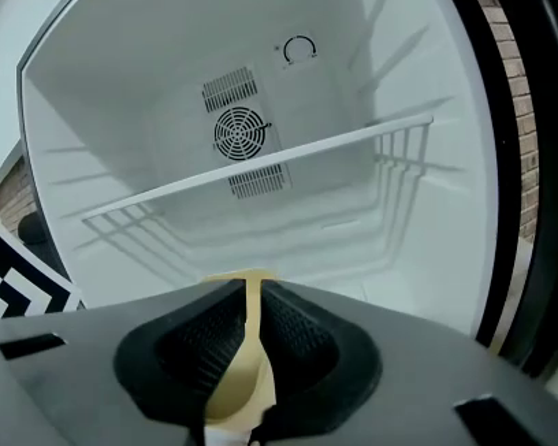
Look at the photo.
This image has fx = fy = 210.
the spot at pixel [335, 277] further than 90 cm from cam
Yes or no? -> No.
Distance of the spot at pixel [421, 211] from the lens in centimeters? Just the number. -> 17
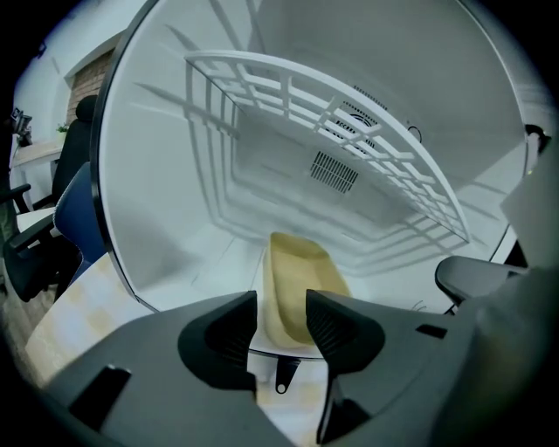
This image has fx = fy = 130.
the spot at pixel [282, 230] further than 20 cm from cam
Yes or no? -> Yes.
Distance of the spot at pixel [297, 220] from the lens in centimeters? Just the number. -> 28
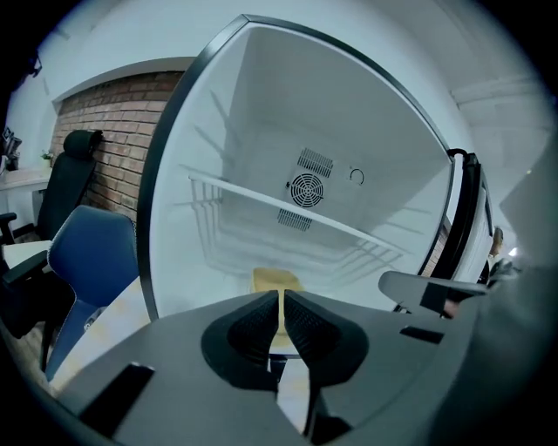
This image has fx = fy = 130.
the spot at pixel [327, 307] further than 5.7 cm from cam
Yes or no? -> Yes.
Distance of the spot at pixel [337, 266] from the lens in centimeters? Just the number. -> 38
